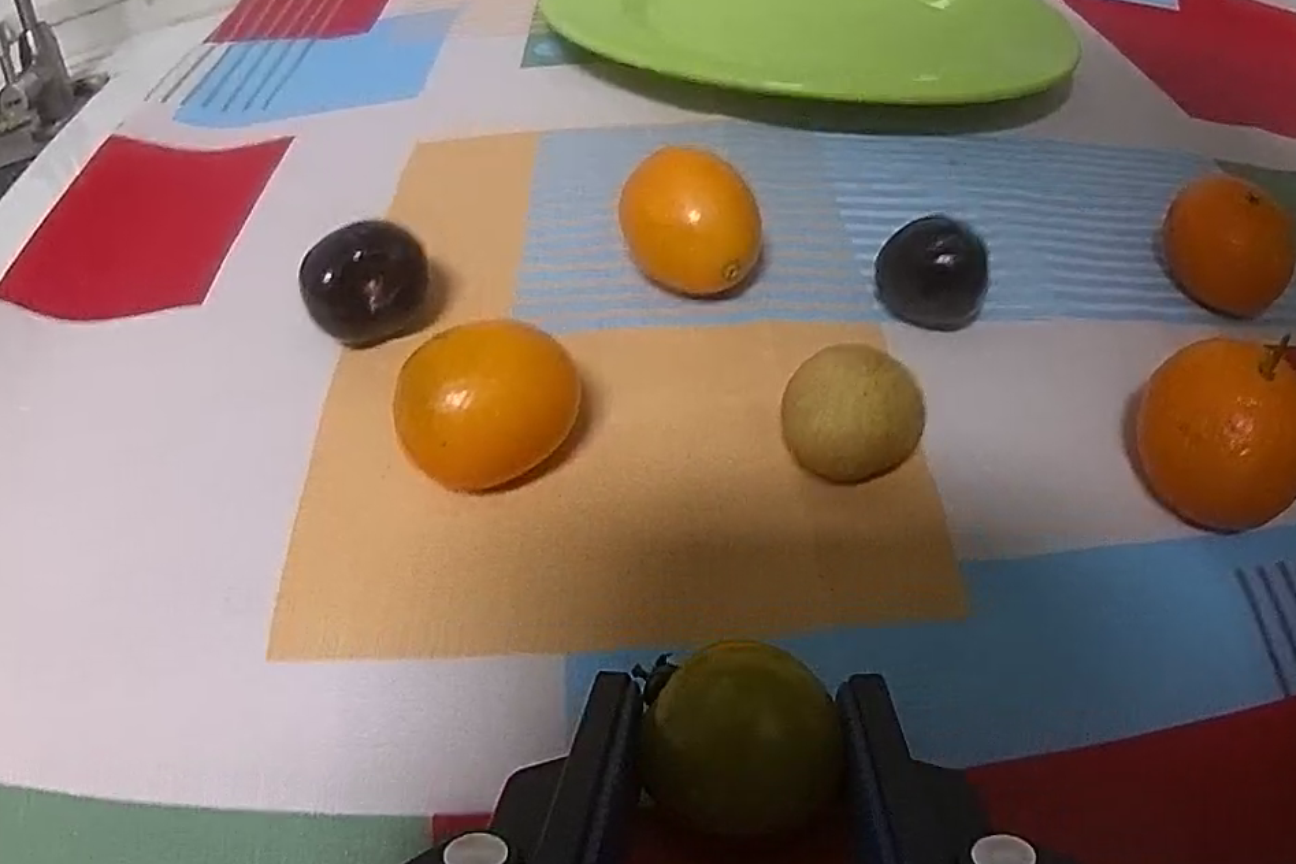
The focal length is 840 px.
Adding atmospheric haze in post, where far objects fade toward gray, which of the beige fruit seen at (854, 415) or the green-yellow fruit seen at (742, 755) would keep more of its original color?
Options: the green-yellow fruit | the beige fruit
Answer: the green-yellow fruit
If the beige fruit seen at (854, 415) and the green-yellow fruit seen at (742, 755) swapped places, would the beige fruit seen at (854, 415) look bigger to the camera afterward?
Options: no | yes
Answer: yes
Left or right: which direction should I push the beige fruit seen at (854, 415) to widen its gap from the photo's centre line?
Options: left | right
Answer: right
